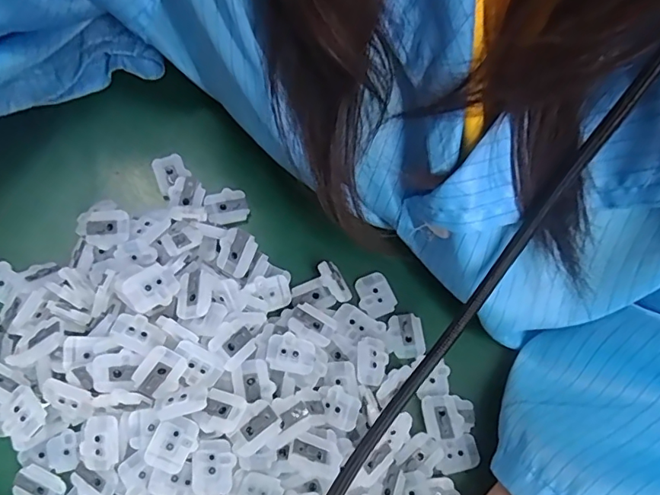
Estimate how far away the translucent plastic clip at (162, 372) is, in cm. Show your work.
Opposite edges: (171, 350), (146, 397)
True size ≈ 2.1 cm
Size in pixels = √((171 − 146)² + (397 − 350)²) = 53 px
Focal length ≈ 490 px
Distance from the camera = focal length × true size ÷ size in pixels = 490 × 2.1 ÷ 53 = 19.4 cm
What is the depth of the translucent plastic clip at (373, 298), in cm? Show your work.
Opposite edges: (366, 275), (383, 316)
True size ≈ 2.2 cm
Size in pixels = √((383 − 366)² + (316 − 275)²) = 44 px
Distance from the camera = focal length × true size ÷ size in pixels = 490 × 2.2 ÷ 44 = 24.5 cm
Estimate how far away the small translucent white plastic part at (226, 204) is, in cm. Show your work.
Opposite edges: (203, 207), (248, 207)
True size ≈ 2.3 cm
Size in pixels = 248 − 203 = 45 px
Distance from the camera = focal length × true size ÷ size in pixels = 490 × 2.3 ÷ 45 = 25.0 cm
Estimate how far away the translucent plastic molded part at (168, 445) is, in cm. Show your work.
Opposite edges: (186, 418), (160, 470)
True size ≈ 2.3 cm
Size in pixels = √((186 − 160)² + (470 − 418)²) = 58 px
Distance from the camera = focal length × true size ÷ size in pixels = 490 × 2.3 ÷ 58 = 19.4 cm
